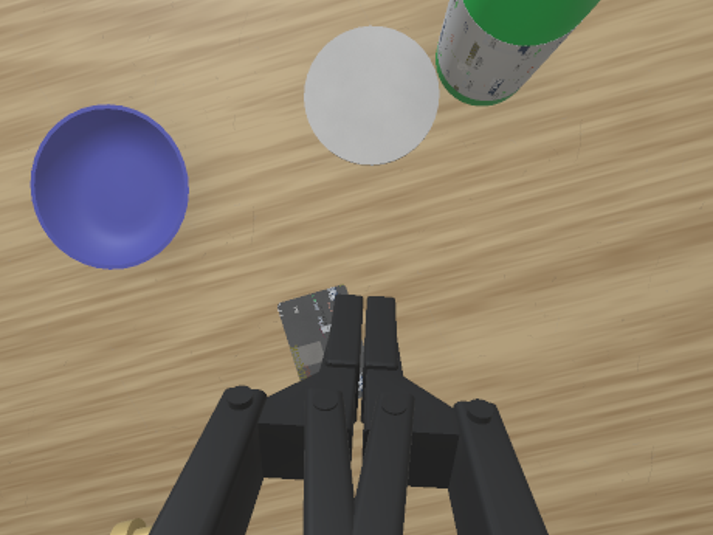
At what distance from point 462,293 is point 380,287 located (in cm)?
6.0

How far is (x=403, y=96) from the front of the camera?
34.8cm

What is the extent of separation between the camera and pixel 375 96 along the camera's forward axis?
35.0cm

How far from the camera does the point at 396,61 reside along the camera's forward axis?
34.7 cm

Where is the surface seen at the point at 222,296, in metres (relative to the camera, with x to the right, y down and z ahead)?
(-0.101, 0.022, 0.370)

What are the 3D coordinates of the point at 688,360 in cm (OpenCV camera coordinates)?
(24.0, 6.7, 35.3)

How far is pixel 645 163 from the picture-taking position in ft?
1.133

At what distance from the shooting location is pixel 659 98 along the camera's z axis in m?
0.342

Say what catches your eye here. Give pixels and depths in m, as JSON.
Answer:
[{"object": "bottle", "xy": [509, 30], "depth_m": 0.225}, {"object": "coaster", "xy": [371, 95], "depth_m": 0.350}, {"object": "bowl", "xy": [109, 186], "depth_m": 0.366}, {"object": "card", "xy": [312, 329], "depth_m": 0.367}]

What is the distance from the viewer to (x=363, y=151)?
13.89 inches

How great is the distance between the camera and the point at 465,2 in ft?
0.770

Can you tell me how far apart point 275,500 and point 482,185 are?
11.23 inches

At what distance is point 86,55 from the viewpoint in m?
0.364

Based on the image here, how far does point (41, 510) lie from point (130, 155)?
291mm

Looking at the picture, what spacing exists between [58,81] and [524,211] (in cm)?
35.6
